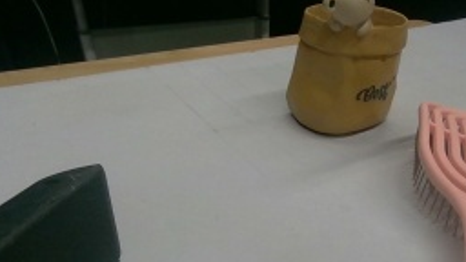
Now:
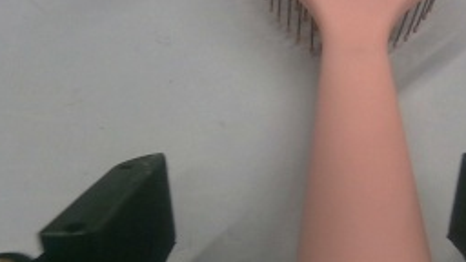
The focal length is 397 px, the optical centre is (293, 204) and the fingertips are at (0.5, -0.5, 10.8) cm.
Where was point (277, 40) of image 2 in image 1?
[420, 219]
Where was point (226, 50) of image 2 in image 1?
[386, 219]
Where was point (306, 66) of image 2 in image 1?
[441, 237]
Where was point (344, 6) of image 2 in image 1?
out of view
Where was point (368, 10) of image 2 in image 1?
out of view
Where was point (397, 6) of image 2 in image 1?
out of view
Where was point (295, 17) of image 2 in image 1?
[434, 206]
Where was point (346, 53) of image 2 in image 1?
out of view
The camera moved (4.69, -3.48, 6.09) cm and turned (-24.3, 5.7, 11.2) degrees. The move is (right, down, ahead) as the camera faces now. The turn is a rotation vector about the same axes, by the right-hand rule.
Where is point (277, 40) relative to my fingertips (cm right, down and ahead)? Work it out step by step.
Match in image 1: (420, 219)
Lens distortion: small
Corrected for the turn = (420, 219) rotated by (24.3, -5.7, -11.2) degrees = (370, 22)
Parallax in x = 370 − 277 = 93 px
Pixels from centre = 370 − 293 = 77 px
Depth = (focal length × move right − pixels from centre × move ahead) ÷ parallax = (397 × 4.69 − 77 × 6.09) ÷ 93 = (1861.93 − 468.93) ÷ 93 = 1393 ÷ 93 = 15.0 cm
Right of the camera = (x − centre x) × depth ÷ focal length = (277 − 293) × 15.0 ÷ 397 = -0.6 cm
Down from the camera = (y − centre y) × depth ÷ focal length = (40 − 204) × 15.0 ÷ 397 = -6.2 cm
From the fingertips = (right, down, depth) − fingertips = (-0.6, -6.2, 15.0) − (0.5, -0.5, 10.8) = (-1.1, -5.7, 4.2) cm
If I closed now, would that point be between the fingertips? no
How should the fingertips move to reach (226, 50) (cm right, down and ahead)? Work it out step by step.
Match in image 1: (386, 219)
Lens distortion: small
Corrected for the turn = (386, 219) rotated by (24.3, -5.7, -11.2) degrees = (335, 28)
Parallax in x = 335 − 226 = 109 px
Pixels from centre = 335 − 293 = 42 px
Depth = (focal length × move right − pixels from centre × move ahead) ÷ parallax = (397 × 4.69 − 42 × 6.09) ÷ 109 = (1861.93 − 255.78) ÷ 109 = 1606.15 ÷ 109 = 14.7 cm
Right of the camera = (x − centre x) × depth ÷ focal length = (226 − 293) × 14.7 ÷ 397 = -2.5 cm
Down from the camera = (y − centre y) × depth ÷ focal length = (50 − 204) × 14.7 ÷ 397 = -5.7 cm
From the fingertips = (right, down, depth) − fingertips = (-2.5, -5.7, 14.7) − (0.5, -0.5, 10.8) = (-3.0, -5.2, 3.9) cm
If I closed now, would that point be between the fingertips? no
